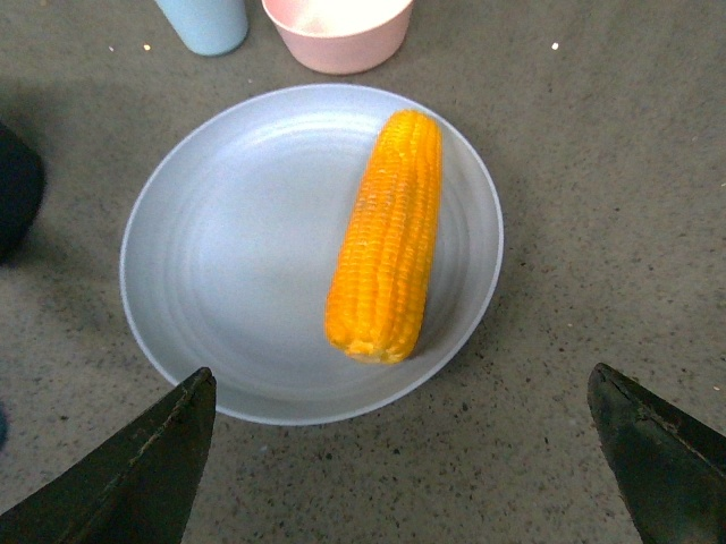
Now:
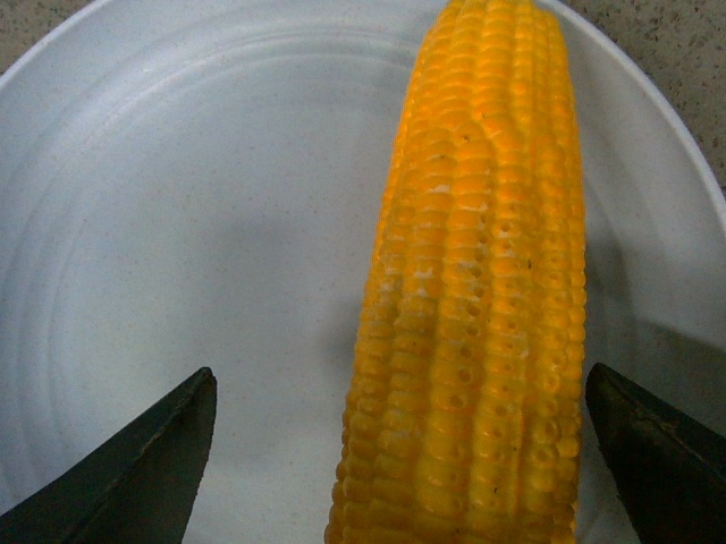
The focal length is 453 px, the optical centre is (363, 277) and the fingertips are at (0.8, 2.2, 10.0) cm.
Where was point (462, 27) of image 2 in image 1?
[396, 121]
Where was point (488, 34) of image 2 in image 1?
[404, 123]
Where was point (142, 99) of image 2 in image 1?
[251, 145]
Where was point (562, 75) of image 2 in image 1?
[433, 140]
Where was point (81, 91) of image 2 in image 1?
[226, 139]
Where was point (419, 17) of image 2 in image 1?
[383, 118]
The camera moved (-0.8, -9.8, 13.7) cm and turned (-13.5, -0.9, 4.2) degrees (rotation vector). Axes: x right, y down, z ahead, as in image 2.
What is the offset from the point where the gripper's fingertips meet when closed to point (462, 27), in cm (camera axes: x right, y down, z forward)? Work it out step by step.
Match in image 1: (396, 121)
Lens distortion: small
Without the rotation = (396, 121) rotated by (13.5, 0.9, -4.2) degrees = (390, -14)
Shift in x = 390 − 462 = -72 px
Pixels from centre = 390 − 363 = 27 px
Depth = (focal length × move right − pixels from centre × move ahead) ÷ shift = (453 × (-0.8) − 27 × 13.7) ÷ (-72) = (-362.4 − 369.9) ÷ (-72) = -732.3 ÷ (-72) = 10.2 cm
Right of the camera = (x − centre x) × depth ÷ focal length = (462 − 363) × 10.2 ÷ 453 = 2.2 cm
Down from the camera = (y − centre y) × depth ÷ focal length = (27 − 277) × 10.2 ÷ 453 = -5.6 cm
Offset = (right, down, depth) − fingertips = (2.2, -5.6, 10.2) − (0.8, 2.2, 10.0) = (1.4, -7.8, 0.2) cm
Would closing now pinch that exact spot? no
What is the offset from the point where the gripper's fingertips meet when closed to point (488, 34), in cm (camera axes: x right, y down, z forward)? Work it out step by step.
Match in image 1: (404, 123)
Lens distortion: small
Without the rotation = (404, 123) rotated by (13.5, 0.9, -4.2) degrees = (400, -13)
Shift in x = 400 − 488 = -88 px
Pixels from centre = 400 − 363 = 37 px
Depth = (focal length × move right − pixels from centre × move ahead) ÷ shift = (453 × (-0.8) − 37 × 13.7) ÷ (-88) = (-362.4 − 506.9) ÷ (-88) = -869.3 ÷ (-88) = 9.9 cm
Right of the camera = (x − centre x) × depth ÷ focal length = (488 − 363) × 9.9 ÷ 453 = 2.7 cm
Down from the camera = (y − centre y) × depth ÷ focal length = (34 − 277) × 9.9 ÷ 453 = -5.3 cm
Offset = (right, down, depth) − fingertips = (2.7, -5.3, 9.9) − (0.8, 2.2, 10.0) = (1.9, -7.5, -0.1) cm
Would closing now pinch that exact spot? no
